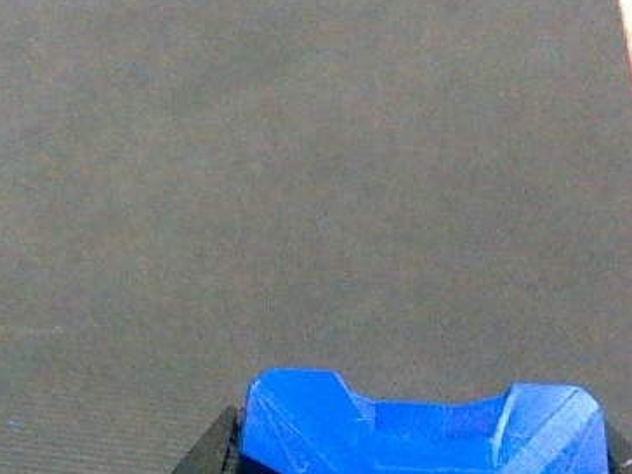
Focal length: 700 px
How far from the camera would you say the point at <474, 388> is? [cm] 26.9 cm.
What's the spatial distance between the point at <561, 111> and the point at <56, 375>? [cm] 27.4 cm.
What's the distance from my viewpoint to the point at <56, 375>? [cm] 28.7 cm.
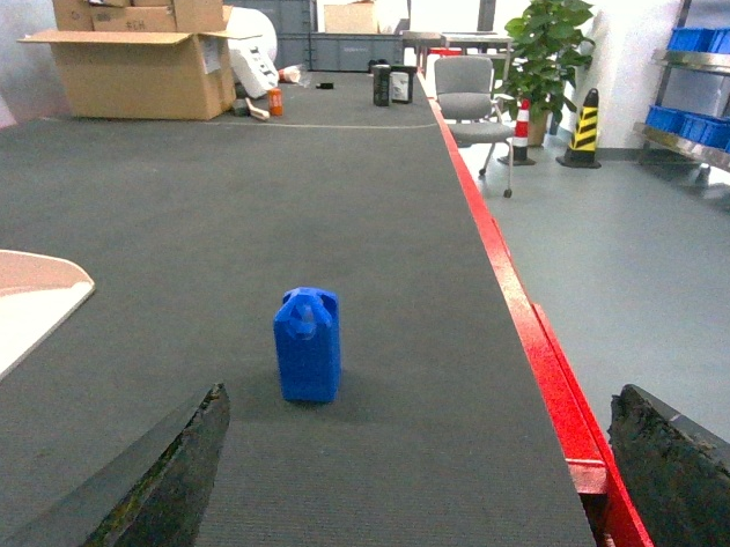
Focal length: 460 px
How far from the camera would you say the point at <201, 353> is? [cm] 46.1 cm.
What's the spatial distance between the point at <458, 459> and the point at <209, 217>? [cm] 60.3 cm.
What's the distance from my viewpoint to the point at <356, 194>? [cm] 89.7 cm.
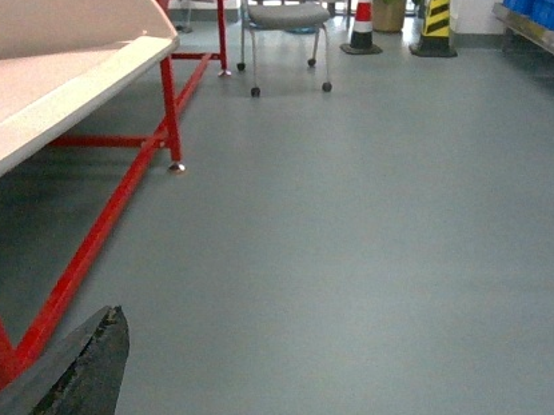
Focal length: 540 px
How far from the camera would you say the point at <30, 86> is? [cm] 28.7 cm.
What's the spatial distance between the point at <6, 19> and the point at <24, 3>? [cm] 1.4 cm.
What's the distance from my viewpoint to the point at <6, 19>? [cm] 30.9 cm.
